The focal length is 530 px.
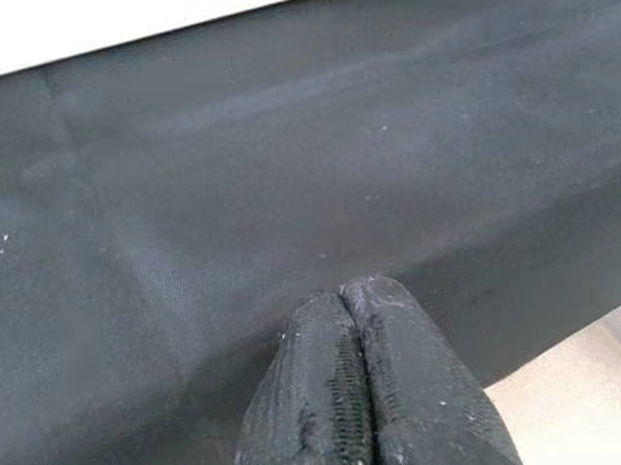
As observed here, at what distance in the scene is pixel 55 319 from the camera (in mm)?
122

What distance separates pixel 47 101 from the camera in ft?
0.548

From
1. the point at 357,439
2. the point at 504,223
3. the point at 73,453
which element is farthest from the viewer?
the point at 504,223

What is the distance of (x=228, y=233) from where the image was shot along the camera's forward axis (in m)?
0.139

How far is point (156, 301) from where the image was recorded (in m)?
0.125

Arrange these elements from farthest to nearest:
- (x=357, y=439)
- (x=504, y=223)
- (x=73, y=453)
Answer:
(x=504, y=223)
(x=73, y=453)
(x=357, y=439)

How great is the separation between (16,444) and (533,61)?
20.0cm

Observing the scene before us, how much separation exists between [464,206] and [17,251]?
4.74 inches

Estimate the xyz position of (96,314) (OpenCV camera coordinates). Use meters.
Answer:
(-0.050, 0.019, 0.123)

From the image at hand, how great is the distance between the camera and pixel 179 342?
11.9cm

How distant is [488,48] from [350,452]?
0.184 metres

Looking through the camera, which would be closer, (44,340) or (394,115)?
(44,340)

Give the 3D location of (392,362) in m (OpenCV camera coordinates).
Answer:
(0.011, 0.017, 0.068)

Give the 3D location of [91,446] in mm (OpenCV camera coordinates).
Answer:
(-45, 44, 107)

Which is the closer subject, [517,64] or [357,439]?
[357,439]

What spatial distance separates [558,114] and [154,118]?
0.437 feet

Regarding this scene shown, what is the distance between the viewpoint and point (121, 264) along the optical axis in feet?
0.431

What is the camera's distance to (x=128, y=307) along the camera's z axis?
12.4 centimetres

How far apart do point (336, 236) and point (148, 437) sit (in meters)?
0.066

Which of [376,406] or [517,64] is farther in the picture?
[517,64]

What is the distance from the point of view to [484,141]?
169mm

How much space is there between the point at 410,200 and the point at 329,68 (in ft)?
0.218

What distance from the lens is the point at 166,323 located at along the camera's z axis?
12.2 centimetres
